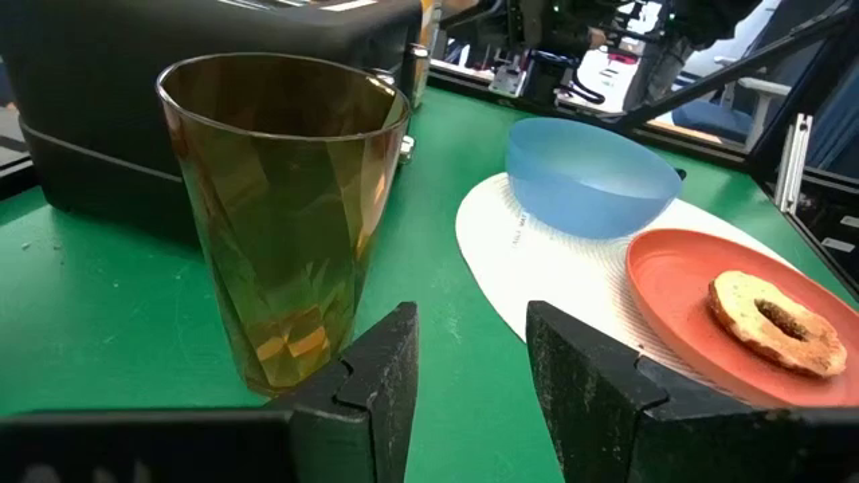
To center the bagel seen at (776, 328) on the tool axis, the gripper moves 26cm right and 12cm down.
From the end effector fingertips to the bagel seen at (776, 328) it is 34cm.
